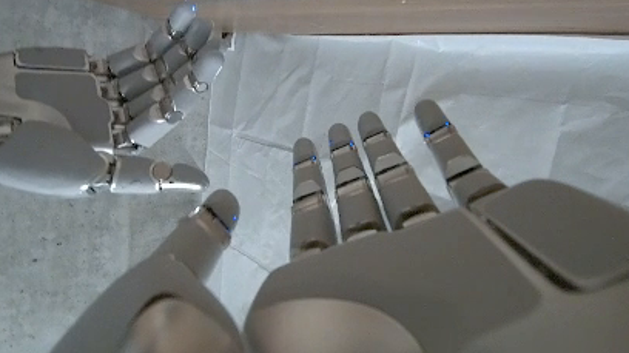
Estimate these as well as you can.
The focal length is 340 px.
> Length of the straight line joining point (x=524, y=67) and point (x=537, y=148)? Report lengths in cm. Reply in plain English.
11.3cm
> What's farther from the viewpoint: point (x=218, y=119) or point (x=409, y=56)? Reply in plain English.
Point (x=218, y=119) is farther.
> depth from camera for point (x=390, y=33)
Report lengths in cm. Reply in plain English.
It's 62.1cm away.
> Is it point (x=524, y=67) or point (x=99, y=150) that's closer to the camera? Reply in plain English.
The closer one is point (x=99, y=150).
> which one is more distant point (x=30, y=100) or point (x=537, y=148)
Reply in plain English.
That's point (x=537, y=148).
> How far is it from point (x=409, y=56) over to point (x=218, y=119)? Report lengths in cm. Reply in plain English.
It comes to 62.4cm.
